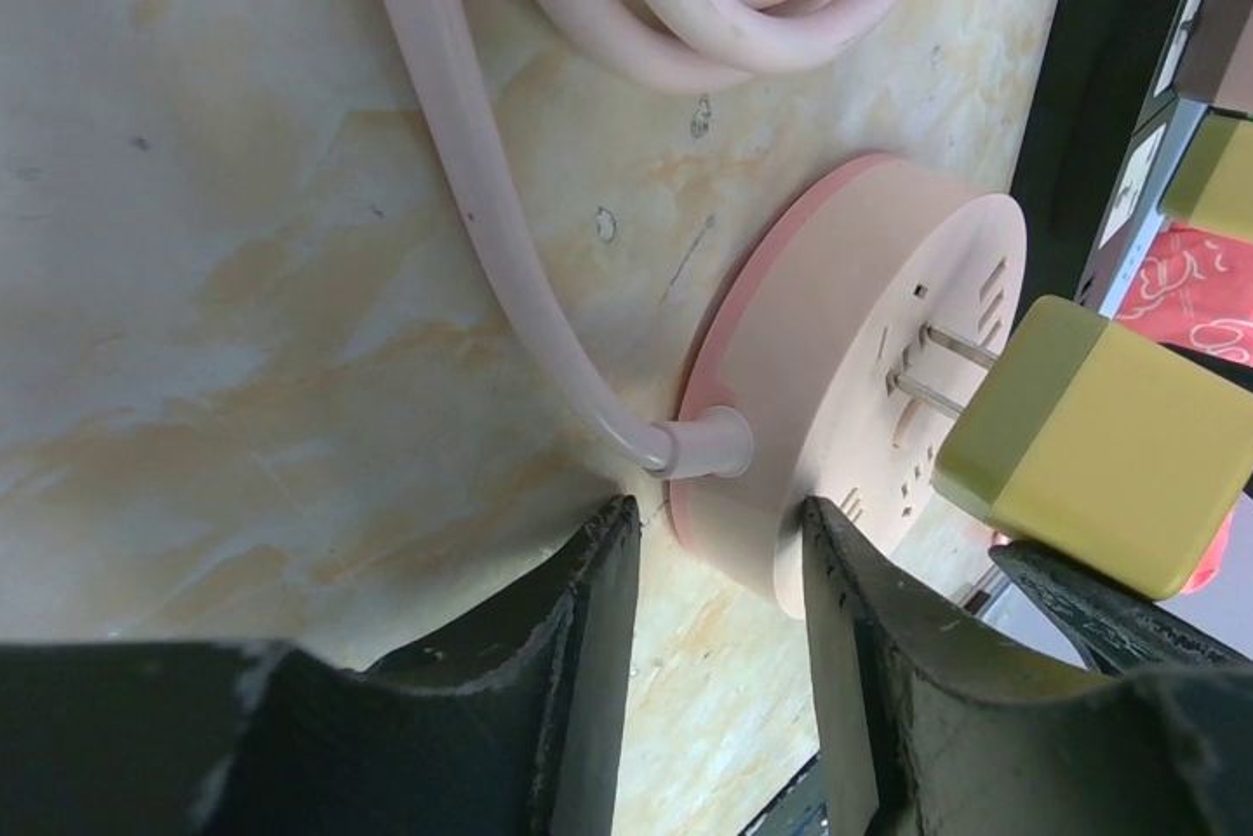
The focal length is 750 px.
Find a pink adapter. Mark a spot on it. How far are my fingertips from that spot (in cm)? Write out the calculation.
Where the fingertips would meet: pixel (718, 516), depth ≈ 14.9 cm
Pink adapter: pixel (883, 269), depth ≈ 13.5 cm
Ahead = object depth − fingertip depth = 13.5 − 14.9 = -1.4 cm
Right of the fingertips ≈ 2.9 cm
Down from the fingertips ≈ -4.6 cm
Total distance = √(ahead² + right² + down²) = √((-1.4)² + 2.9² + (-4.6)²) = 5.6 cm
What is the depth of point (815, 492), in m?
0.148
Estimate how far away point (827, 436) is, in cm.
14.1
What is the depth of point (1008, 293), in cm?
19.0
